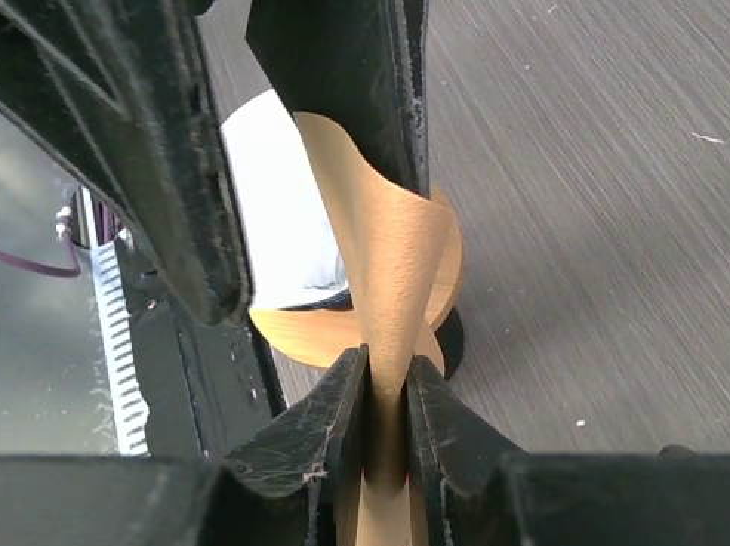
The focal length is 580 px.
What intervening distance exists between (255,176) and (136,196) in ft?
0.527

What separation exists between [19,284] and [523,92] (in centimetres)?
49.1

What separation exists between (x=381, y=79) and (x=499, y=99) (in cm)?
40.9

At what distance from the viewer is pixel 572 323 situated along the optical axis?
0.399m

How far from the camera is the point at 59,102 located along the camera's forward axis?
0.377 feet

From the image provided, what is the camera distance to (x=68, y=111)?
0.375ft

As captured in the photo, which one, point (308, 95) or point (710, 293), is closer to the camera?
point (308, 95)

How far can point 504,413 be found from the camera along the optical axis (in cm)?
38.8

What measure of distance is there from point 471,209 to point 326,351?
22.0 centimetres

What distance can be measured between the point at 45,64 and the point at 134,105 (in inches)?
1.38

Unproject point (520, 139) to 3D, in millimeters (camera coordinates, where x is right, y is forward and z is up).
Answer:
(127, 472, 109)

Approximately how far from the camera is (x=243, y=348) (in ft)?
1.521

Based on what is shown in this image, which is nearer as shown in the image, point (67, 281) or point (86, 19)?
point (86, 19)

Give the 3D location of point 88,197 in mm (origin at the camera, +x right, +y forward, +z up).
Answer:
(-268, 577, 73)

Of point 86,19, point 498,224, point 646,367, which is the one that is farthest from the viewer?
point 498,224

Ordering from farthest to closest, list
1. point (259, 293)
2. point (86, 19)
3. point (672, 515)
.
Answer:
point (259, 293) → point (86, 19) → point (672, 515)

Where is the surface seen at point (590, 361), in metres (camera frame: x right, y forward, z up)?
(0.154, 0.385, -0.061)

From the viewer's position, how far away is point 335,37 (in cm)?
12.2

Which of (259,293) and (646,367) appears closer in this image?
(259,293)

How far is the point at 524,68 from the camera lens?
49.9 centimetres

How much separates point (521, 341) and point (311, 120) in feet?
1.008

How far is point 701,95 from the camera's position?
443 millimetres

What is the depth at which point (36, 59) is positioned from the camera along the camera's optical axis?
0.383ft
